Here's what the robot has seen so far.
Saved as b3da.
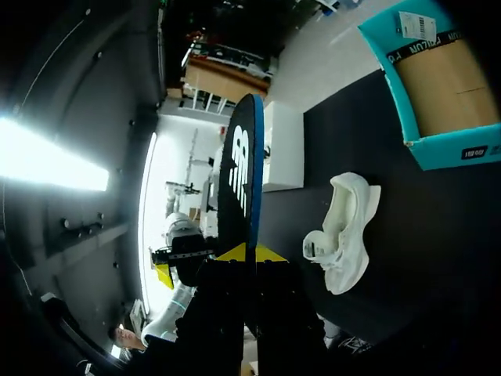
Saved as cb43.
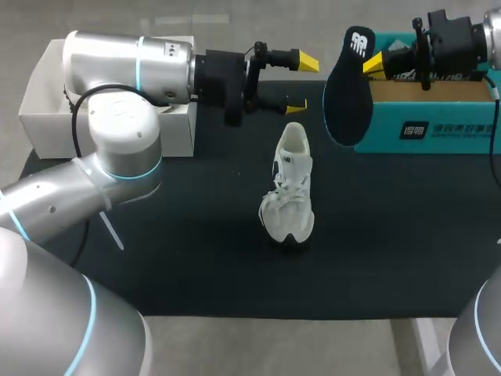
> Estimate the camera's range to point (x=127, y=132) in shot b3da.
3.69 m
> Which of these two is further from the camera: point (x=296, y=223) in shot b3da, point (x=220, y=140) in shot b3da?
Point (x=220, y=140) in shot b3da
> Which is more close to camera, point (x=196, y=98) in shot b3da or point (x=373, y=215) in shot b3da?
Point (x=373, y=215) in shot b3da
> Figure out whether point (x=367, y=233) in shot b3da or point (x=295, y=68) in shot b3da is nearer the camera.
Point (x=367, y=233) in shot b3da
